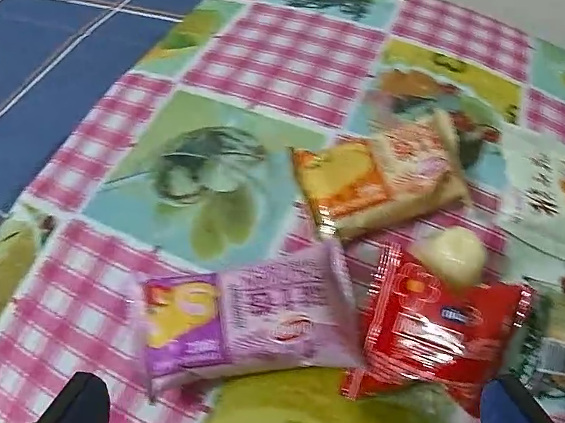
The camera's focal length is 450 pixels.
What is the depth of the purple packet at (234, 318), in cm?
20.4
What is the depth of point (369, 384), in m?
0.195
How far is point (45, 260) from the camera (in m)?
0.232
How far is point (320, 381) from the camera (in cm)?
20.9
